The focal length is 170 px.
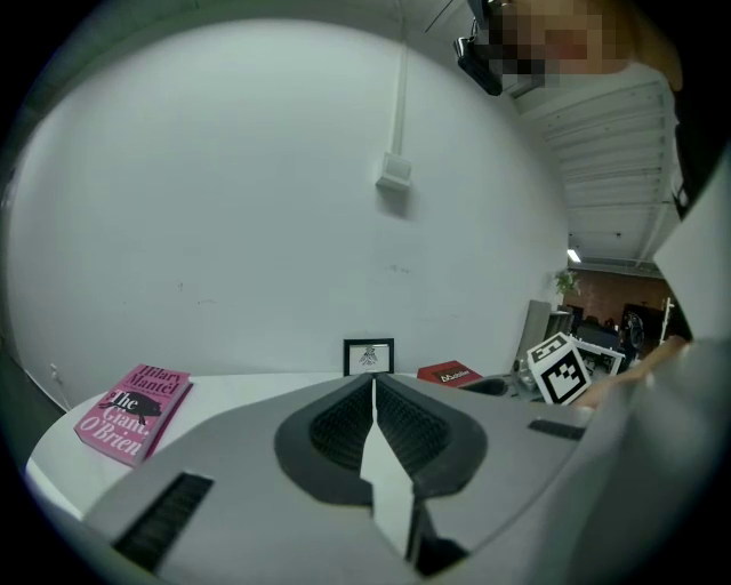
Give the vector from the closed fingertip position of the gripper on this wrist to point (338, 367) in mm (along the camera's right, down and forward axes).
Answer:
(-91, 164, 359)

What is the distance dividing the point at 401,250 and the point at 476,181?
0.47 m

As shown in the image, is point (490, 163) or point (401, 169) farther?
point (490, 163)

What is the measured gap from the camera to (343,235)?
1.395ft

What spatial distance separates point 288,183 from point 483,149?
0.82m

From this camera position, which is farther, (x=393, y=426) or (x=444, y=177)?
(x=444, y=177)

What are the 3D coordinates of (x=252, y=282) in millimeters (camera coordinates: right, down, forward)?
(-276, -21, 371)

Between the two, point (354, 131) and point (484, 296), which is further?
point (484, 296)

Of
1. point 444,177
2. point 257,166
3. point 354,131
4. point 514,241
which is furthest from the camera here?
point 514,241

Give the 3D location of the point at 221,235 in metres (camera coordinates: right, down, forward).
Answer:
(-0.350, -0.134, 0.329)

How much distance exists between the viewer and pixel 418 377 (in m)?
0.47

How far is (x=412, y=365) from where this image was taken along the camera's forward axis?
0.56 metres

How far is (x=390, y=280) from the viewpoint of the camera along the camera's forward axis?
0.48 meters

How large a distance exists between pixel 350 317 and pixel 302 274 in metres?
0.17

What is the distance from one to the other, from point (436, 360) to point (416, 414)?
0.61 metres

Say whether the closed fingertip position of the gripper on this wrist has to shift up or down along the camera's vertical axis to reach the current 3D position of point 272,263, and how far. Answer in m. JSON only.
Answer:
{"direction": "up", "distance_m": 0.121}

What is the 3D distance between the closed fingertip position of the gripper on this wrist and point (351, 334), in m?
0.37

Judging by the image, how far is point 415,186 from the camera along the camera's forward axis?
468 mm

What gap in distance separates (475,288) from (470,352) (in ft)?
0.92

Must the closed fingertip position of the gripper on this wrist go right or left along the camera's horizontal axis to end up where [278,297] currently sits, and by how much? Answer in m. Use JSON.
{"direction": "left", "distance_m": 0.227}

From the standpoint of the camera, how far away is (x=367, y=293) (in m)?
0.47

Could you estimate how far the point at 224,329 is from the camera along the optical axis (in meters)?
0.36

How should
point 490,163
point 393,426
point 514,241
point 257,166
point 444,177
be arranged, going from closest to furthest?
point 393,426 → point 257,166 → point 444,177 → point 490,163 → point 514,241

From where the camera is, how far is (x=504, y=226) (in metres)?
0.64

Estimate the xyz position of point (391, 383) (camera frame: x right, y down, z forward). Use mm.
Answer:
(14, 55, 95)

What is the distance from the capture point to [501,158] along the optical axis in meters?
0.59

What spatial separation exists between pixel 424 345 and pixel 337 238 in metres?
0.44
